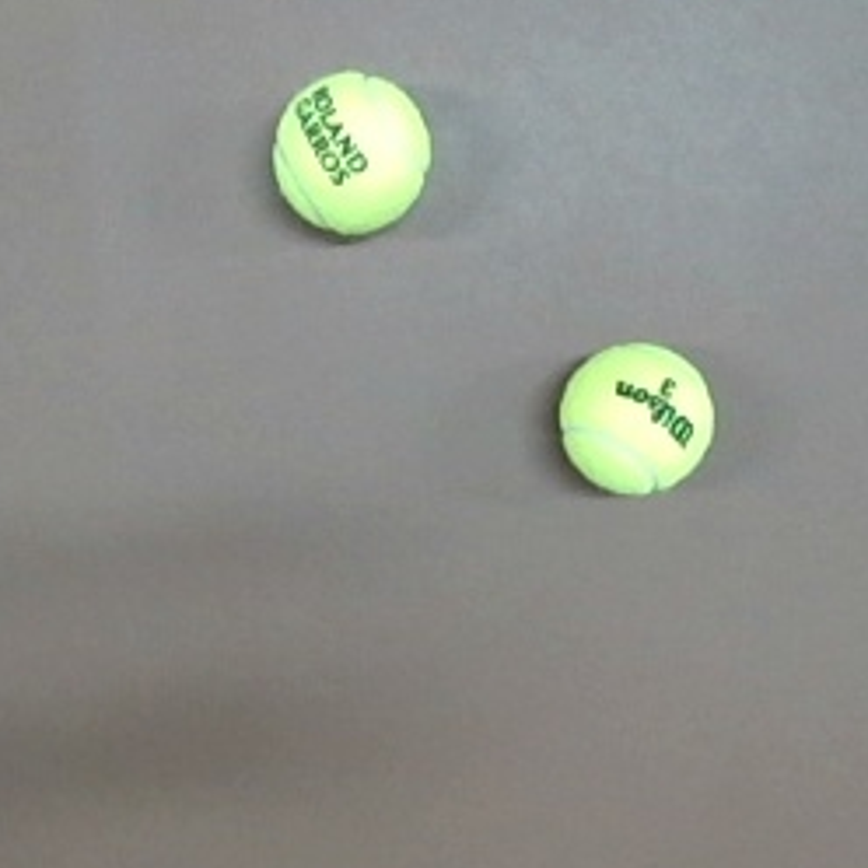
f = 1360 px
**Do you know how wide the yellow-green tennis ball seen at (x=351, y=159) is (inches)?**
roughly 2.6 inches

